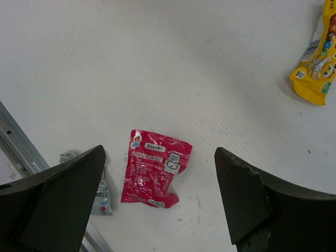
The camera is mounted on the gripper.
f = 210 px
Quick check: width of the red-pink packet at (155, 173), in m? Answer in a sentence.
For the red-pink packet at (155, 173), the width is 0.076 metres.
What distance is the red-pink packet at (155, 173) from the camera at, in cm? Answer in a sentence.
The distance from the camera to the red-pink packet at (155, 173) is 27.4 centimetres.
